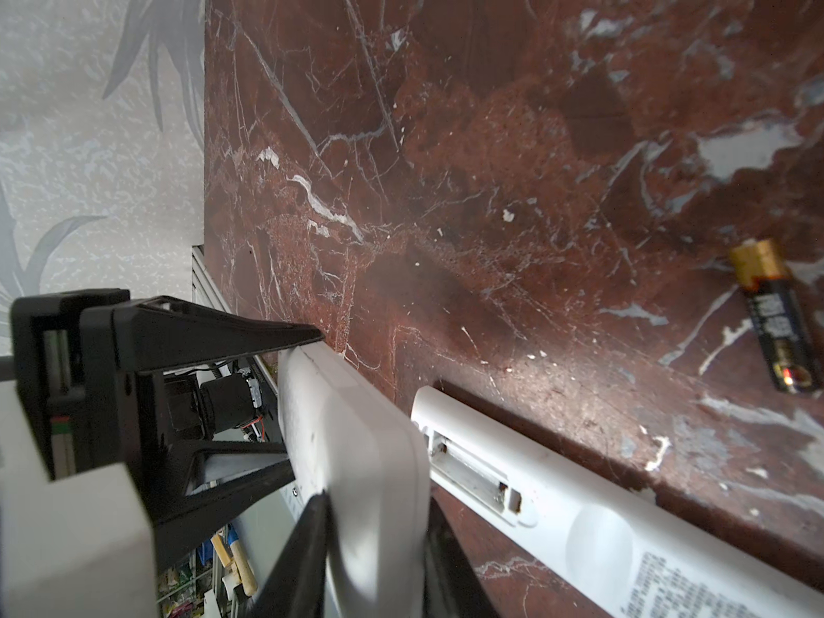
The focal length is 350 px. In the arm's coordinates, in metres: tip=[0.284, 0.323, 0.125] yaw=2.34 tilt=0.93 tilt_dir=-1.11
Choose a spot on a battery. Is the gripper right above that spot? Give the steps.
Battery: at (761, 268)
Where the gripper would land: (556, 389)
Offset right in the image ≈ 0.056 m
Offset up in the image ≈ 0.060 m
Image right, in the arm's axes = (cos(yaw), sin(yaw)) = (cos(2.34), sin(2.34)) = (-0.696, 0.718)
Image up, in the arm's axes = (-sin(yaw), cos(yaw)) = (-0.718, -0.696)
Move = offset right × image right + offset up × image up = 0.056 × (-0.696, 0.718) + 0.060 × (-0.718, -0.696) = (-0.082, -0.002) m
Goal = tip + move = (0.284, 0.323) + (-0.082, -0.002) = (0.202, 0.321) m
Distance to move = √((-0.082)² + (-0.002)²) = 0.082 m
Lined up (within 0.02 m)? 0.082 ≥ 0.02, so no
